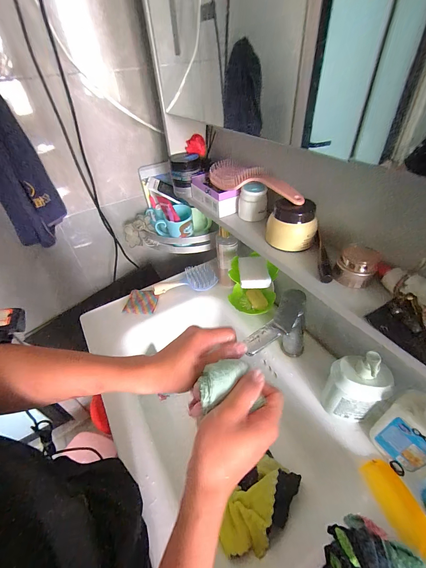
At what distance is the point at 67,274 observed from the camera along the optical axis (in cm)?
80.6

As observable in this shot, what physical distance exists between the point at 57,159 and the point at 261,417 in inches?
28.55

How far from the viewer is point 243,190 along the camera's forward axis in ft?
1.56

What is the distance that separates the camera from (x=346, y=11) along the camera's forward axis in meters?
0.77

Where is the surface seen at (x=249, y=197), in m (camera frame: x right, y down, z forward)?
(0.070, -0.165, 0.478)

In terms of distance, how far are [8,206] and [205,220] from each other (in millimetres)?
492

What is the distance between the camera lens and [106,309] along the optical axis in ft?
2.32

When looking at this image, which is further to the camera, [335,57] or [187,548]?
[335,57]

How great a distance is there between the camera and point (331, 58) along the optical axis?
0.91 m

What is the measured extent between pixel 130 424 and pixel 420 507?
476 mm

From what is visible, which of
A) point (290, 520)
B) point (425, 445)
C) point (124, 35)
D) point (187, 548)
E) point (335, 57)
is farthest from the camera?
point (335, 57)

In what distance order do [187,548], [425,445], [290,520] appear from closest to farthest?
[187,548], [425,445], [290,520]

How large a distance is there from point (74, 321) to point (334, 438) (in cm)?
79.7

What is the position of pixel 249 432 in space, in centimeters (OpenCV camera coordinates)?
(3.5, 14.4, 24.3)

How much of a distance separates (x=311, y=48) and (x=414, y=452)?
43.60 inches

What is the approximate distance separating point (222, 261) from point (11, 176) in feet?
1.74

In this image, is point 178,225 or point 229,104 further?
point 229,104

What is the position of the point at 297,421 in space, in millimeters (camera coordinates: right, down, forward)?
(174, 282, 515)

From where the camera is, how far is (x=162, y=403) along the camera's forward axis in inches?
23.33

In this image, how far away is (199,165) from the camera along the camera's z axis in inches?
21.46

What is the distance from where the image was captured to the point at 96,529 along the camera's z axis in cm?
28.3

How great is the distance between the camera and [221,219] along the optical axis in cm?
51.3

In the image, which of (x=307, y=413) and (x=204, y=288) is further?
(x=204, y=288)
